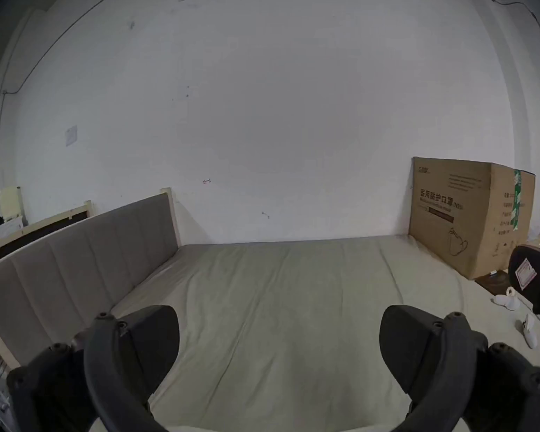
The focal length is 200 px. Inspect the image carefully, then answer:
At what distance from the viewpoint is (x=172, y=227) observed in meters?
1.130

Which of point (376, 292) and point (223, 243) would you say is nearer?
point (376, 292)

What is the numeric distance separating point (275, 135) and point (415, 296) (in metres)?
0.988

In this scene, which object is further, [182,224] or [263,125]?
[182,224]

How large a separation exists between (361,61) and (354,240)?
3.464ft

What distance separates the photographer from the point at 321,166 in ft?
3.409

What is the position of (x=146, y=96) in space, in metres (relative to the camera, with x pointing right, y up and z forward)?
(-0.809, 0.777, 0.987)

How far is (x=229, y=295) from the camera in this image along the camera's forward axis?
0.686 metres

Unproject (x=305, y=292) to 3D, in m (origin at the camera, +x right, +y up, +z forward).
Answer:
(0.125, -0.273, 0.670)

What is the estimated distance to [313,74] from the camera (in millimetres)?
898

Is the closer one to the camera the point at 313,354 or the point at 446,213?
the point at 313,354

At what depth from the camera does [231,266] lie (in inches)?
35.16

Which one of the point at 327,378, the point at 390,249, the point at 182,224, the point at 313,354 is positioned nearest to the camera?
the point at 327,378

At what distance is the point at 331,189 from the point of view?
1.065 metres

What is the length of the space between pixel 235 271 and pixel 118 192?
1093mm

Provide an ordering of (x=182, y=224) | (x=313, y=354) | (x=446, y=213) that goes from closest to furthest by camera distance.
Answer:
(x=313, y=354) → (x=446, y=213) → (x=182, y=224)

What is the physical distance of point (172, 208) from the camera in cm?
115.2

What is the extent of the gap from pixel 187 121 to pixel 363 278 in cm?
121.5

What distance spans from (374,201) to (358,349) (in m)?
0.877

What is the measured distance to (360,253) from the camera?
902 millimetres

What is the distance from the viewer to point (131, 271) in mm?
726

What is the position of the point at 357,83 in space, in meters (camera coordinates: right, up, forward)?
(0.482, 0.747, 0.882)

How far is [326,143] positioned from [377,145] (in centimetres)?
30.0
